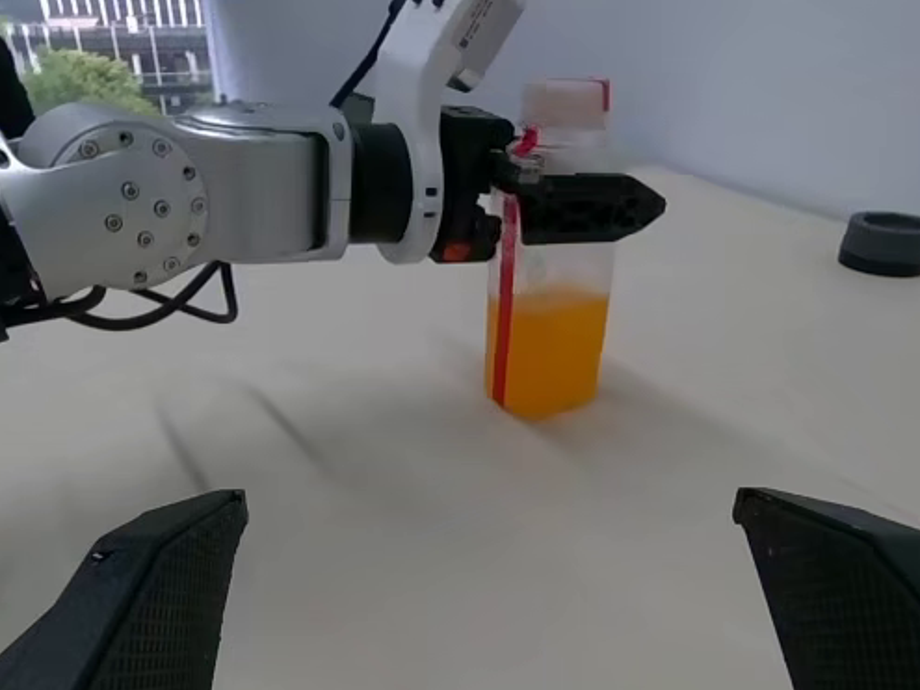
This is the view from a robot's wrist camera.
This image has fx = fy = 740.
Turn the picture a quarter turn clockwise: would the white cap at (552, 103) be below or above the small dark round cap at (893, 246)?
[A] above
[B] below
A
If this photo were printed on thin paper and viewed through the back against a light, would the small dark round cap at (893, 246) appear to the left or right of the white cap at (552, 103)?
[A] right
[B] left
B
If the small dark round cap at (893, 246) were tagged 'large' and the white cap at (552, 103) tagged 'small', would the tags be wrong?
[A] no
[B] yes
A
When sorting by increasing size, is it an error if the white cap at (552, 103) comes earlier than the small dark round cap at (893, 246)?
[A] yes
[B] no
B
